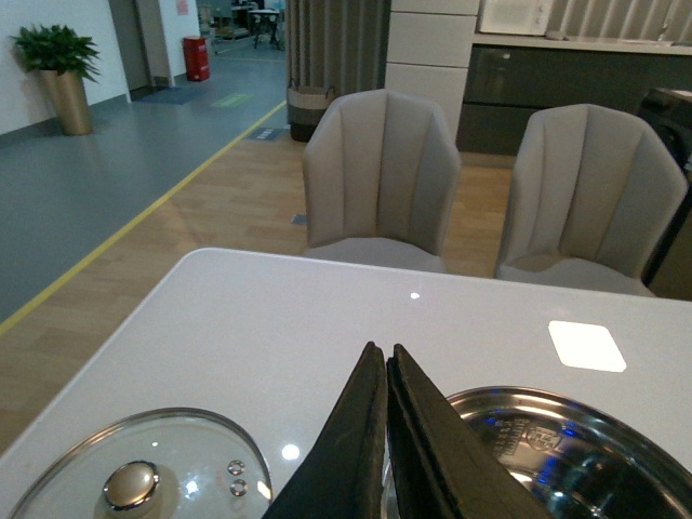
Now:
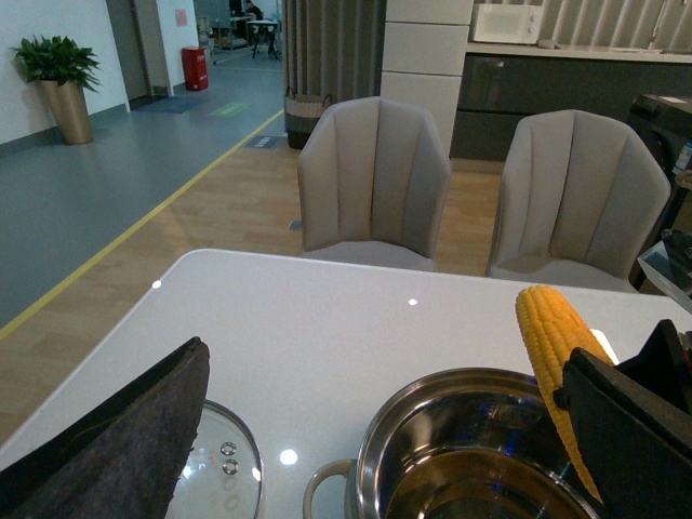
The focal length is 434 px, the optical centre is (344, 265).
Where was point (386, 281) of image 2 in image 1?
[397, 283]
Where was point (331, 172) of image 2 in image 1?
[337, 167]
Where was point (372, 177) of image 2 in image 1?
[379, 172]
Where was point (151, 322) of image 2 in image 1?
[154, 326]
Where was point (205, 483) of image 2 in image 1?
[212, 505]
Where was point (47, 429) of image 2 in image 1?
[44, 443]
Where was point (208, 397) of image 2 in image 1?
[213, 408]
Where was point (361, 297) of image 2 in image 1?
[371, 300]
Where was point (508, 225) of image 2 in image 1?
[518, 222]
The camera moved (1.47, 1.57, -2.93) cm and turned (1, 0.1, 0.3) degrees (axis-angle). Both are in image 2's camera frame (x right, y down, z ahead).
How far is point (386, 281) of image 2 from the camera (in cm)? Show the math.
In image 1: (397, 283)
Lens distortion: small
Without the rotation = (397, 283) rotated by (-1, -0.1, -0.3) degrees = (396, 290)
Parallax in x = 396 − 386 = 10 px
Pixels from centre = 396 − 344 = 52 px
Depth = (focal length × move right − pixels from centre × move ahead) / parallax = (434 × 1.47 − 52 × (-2.93)) / 10 = (637.98 − (-152.36)) / 10 = 790.34 / 10 = 79.0 cm
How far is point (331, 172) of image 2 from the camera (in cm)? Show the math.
In image 1: (337, 167)
Lens distortion: small
Without the rotation = (337, 167) rotated by (-1, -0.1, -0.3) degrees = (336, 175)
Parallax in x = 336 − 331 = 5 px, too small to triangulate
Depth by eye ≈ 140.3 cm
